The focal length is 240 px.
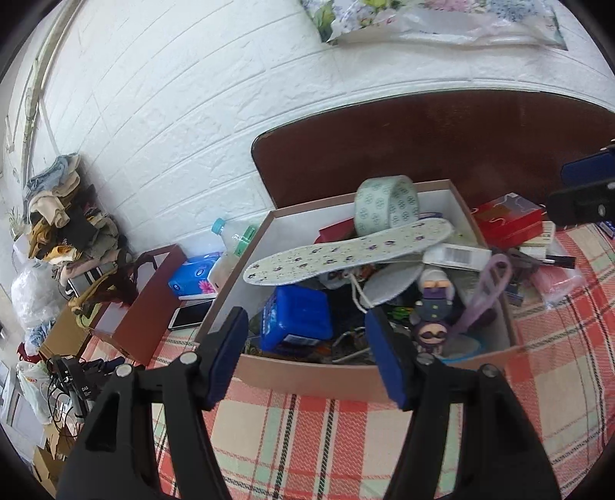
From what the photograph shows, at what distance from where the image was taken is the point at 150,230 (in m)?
0.476

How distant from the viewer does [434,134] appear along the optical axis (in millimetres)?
250

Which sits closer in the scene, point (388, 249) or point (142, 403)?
point (142, 403)

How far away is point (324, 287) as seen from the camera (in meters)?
0.226

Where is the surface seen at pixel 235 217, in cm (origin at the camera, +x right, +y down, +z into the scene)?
(-13.4, -6.3, 41.5)

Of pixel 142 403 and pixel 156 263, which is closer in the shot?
pixel 142 403

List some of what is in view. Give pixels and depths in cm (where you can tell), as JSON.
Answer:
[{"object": "phone", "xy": [190, 315], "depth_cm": 41.4}, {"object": "brown cardboard box", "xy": [308, 379], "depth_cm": 17.7}, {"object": "blue plastic tub", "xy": [296, 317], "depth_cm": 18.5}, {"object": "blue tissue pack", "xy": [194, 273], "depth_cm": 42.5}, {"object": "patterned insole", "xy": [346, 250]}, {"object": "bottle", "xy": [231, 246], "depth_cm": 39.7}]

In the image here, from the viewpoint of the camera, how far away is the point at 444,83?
8.48 inches

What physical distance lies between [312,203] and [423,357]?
11.64 inches

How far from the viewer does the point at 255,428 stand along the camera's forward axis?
213 mm

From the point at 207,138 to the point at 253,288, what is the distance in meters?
0.247

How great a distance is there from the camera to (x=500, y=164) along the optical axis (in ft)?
0.795

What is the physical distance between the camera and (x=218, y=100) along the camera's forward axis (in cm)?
28.0

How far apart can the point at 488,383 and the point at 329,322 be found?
151 mm

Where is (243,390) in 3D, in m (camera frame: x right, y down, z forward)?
(-0.083, 0.180, 0.259)

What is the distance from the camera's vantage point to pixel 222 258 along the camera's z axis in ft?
1.444

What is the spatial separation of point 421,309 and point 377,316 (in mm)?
78

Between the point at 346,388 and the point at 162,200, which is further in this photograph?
the point at 162,200
